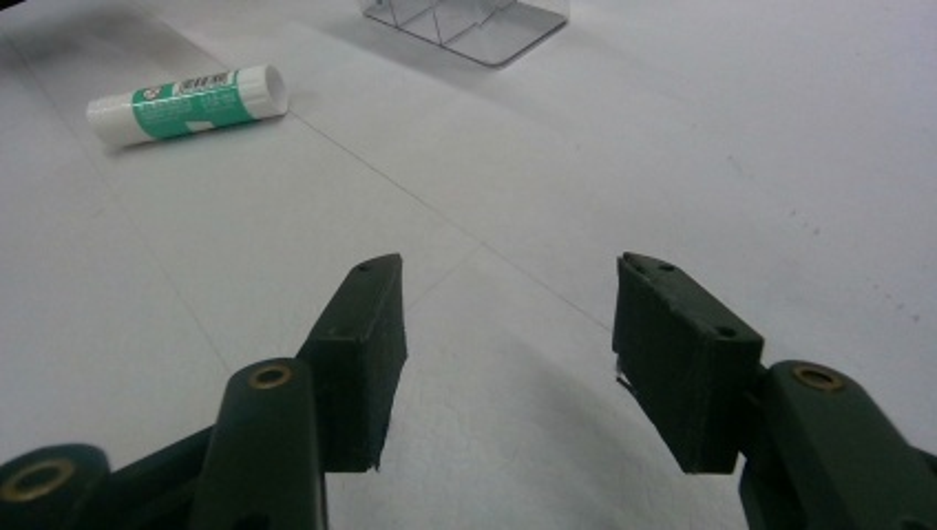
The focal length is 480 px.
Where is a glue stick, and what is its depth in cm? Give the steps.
Location: (188, 102)
Opposite edges: (90, 126), (283, 88)
Apparent size = √((283 − 90)² + (126 − 88)²) = 197 px
Physical size ≈ 10.1 cm
Distance = focal length × physical size / apparent size = 480 × 10.1 / 197 = 24.6 cm
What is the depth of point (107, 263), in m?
0.205
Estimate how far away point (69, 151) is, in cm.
26.8
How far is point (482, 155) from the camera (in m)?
0.204
